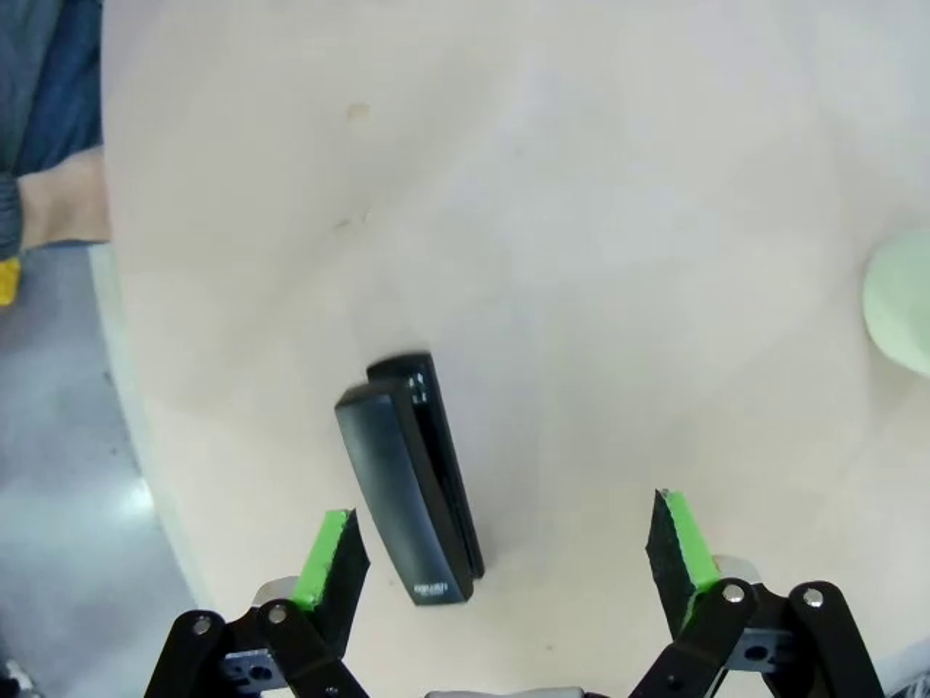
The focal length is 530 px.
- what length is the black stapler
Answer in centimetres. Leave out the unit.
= 12.1
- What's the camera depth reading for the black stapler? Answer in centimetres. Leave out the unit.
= 20.6
